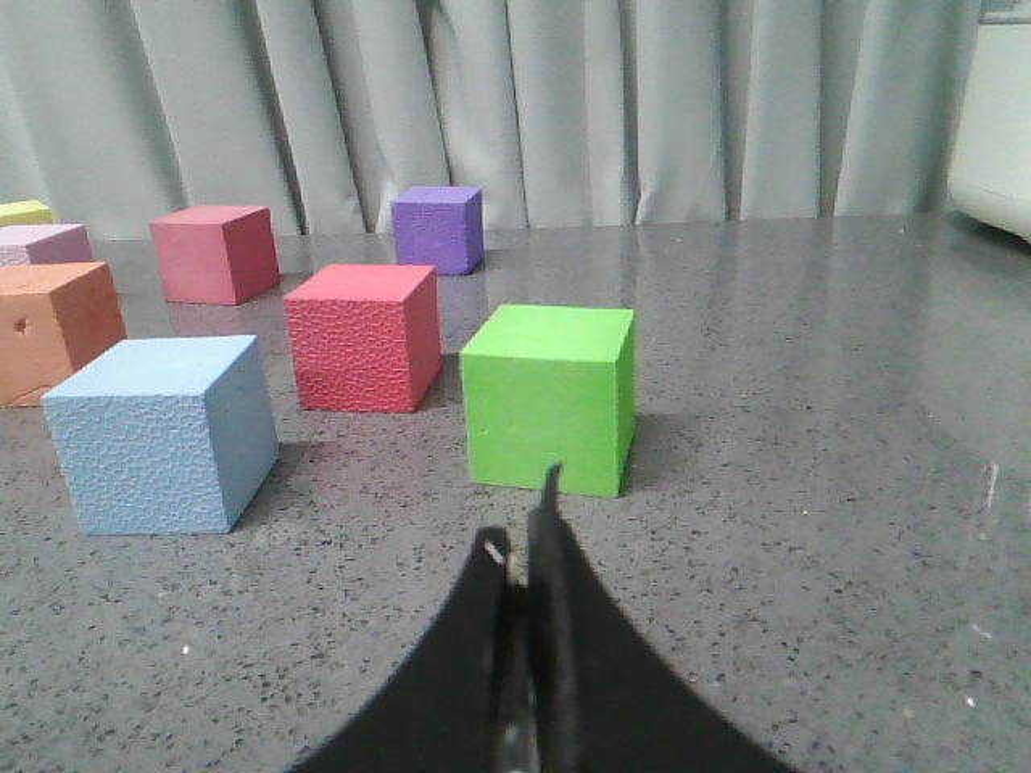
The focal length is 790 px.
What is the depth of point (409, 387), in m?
0.39
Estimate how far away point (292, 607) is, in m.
0.26
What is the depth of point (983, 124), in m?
0.61
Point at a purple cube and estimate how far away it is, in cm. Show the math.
Location: (438, 221)
Endpoints: (393, 231), (482, 231)
Span in the image = 482 - 393 = 89 px
Real span ≈ 7.2 cm
Distance = focal length * real span / span in the image = 790 * 7.2 / 89 = 63.9 cm
